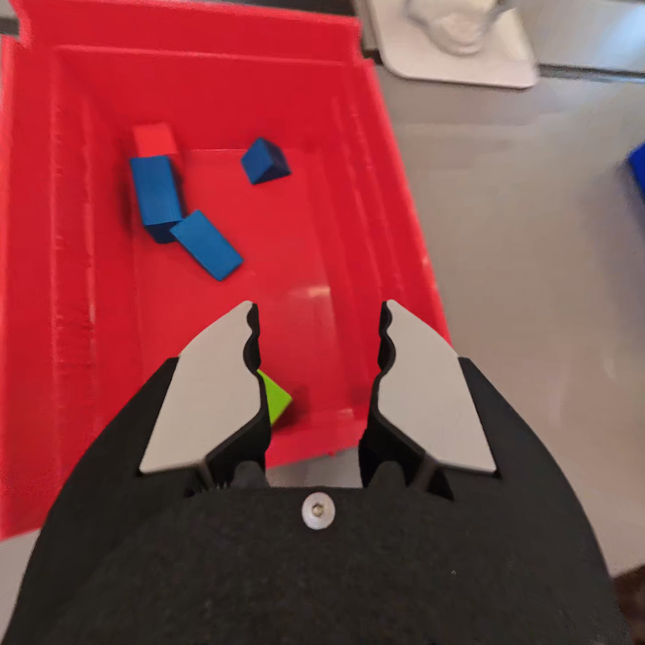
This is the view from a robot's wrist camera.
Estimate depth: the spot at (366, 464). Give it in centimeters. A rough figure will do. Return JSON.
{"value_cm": 23}
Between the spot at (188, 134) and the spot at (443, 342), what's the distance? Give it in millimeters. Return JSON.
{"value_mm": 283}
